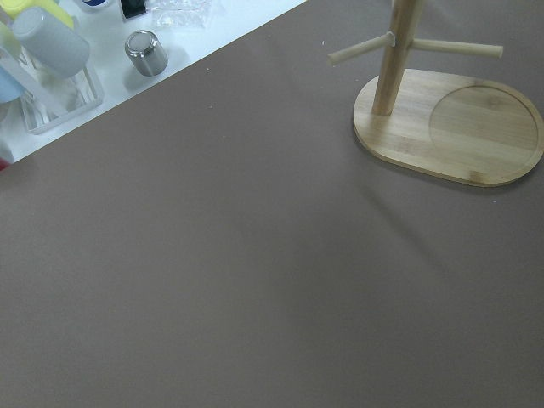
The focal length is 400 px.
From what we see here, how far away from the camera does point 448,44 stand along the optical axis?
349 mm

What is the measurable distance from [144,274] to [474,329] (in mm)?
360

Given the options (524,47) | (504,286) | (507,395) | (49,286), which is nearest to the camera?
(507,395)

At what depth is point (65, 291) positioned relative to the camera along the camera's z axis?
462 millimetres

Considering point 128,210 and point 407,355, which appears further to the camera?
point 128,210

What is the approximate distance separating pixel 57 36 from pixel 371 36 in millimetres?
433

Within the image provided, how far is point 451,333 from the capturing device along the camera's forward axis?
399 millimetres

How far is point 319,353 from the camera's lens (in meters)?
0.408

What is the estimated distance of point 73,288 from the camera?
1.517 feet

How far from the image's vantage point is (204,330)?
0.429 meters

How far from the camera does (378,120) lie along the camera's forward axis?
0.479 m

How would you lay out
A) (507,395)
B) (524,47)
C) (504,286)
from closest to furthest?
(507,395) < (504,286) < (524,47)

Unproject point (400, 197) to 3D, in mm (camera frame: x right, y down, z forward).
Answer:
(147, -10, 453)

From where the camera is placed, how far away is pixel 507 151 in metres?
0.448

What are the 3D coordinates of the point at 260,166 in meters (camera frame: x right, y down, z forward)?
(-0.015, -0.050, 0.487)

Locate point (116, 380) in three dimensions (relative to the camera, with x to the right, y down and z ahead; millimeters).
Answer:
(-167, 186, 423)

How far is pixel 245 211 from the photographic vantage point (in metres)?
0.469

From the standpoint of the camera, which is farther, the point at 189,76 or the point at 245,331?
the point at 189,76

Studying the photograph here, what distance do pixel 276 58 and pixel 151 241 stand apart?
29.3 cm

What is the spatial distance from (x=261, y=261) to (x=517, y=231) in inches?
10.99

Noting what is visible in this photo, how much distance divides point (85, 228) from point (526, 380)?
50.7cm

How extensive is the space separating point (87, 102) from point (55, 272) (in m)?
0.324

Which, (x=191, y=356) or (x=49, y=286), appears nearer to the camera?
(x=191, y=356)
